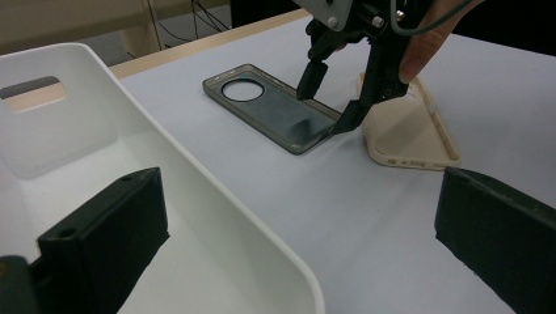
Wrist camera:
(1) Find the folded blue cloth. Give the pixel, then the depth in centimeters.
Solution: I can't see the folded blue cloth here.
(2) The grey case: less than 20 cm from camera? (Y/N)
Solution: N
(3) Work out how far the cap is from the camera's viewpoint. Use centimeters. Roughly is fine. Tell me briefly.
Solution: I'd need a view that shows the cap, and this one doesn't.
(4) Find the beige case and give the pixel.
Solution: (409,131)
